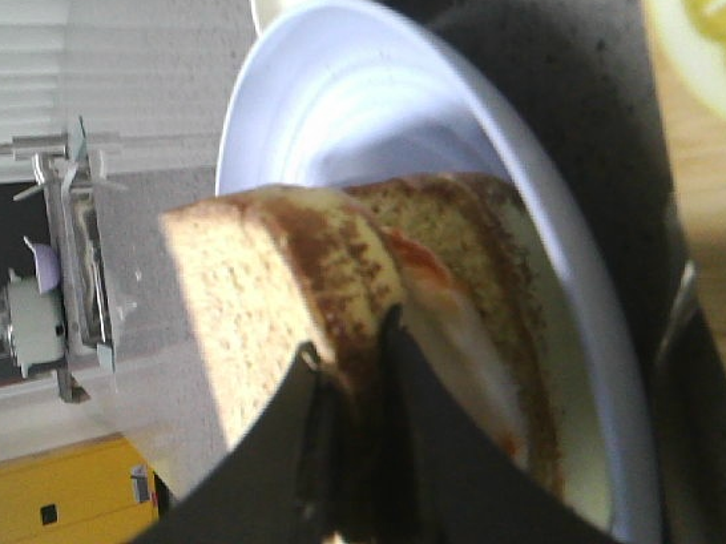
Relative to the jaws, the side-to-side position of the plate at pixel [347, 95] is 0.3 cm left.
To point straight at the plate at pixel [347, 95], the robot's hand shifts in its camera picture up.
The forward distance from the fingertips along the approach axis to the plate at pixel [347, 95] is 11.0 cm.
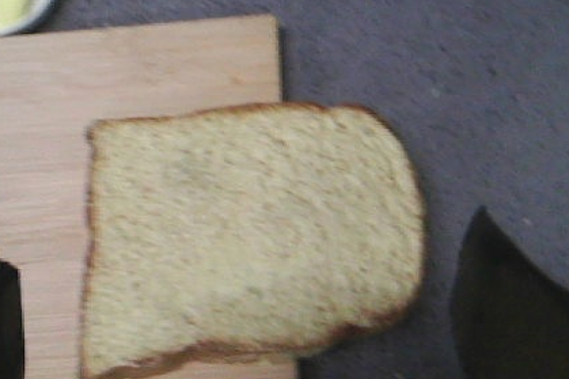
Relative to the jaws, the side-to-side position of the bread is 1.1 cm right.
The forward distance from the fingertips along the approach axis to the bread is 14.9 cm.
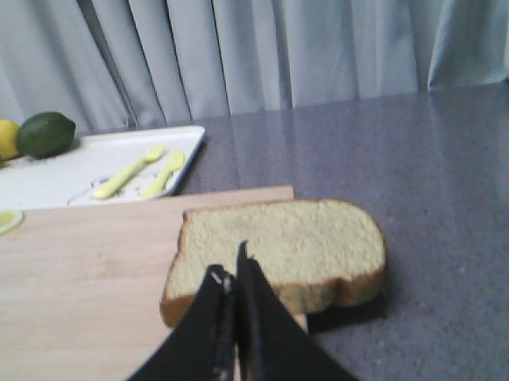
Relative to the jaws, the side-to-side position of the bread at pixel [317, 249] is 5.5 cm right.
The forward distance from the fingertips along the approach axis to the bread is 14.7 cm.
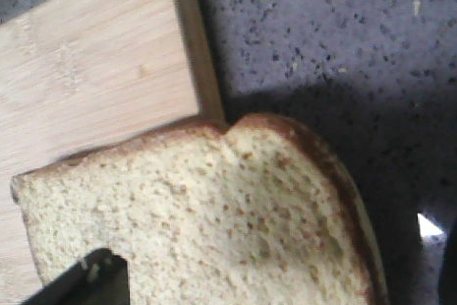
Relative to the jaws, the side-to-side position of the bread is 1.4 cm left.
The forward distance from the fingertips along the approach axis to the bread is 4.0 cm.
